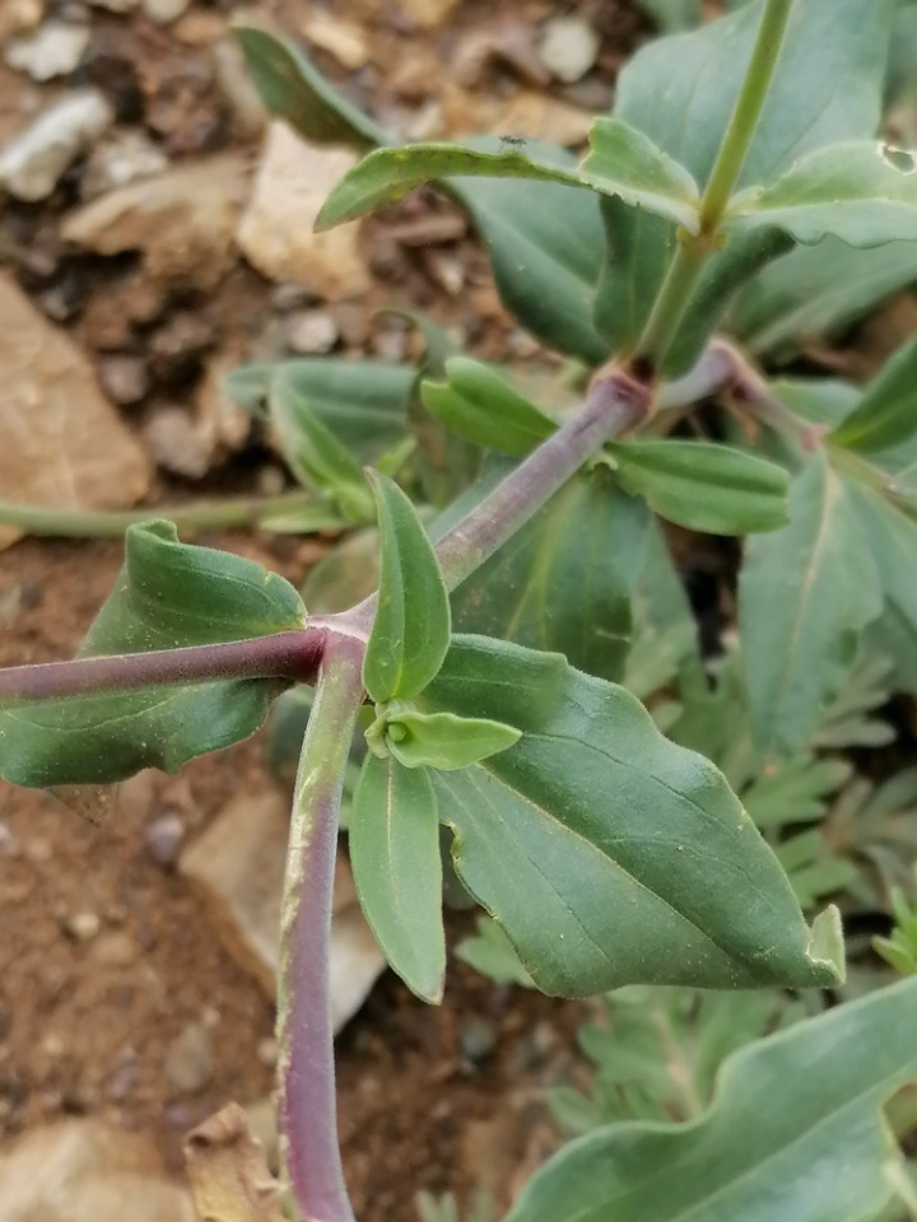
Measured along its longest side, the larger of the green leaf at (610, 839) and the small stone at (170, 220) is the green leaf.
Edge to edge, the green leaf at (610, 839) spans 3.1 cm.
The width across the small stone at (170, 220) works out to 1.9 cm.
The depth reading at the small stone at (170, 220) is 31.8 cm.
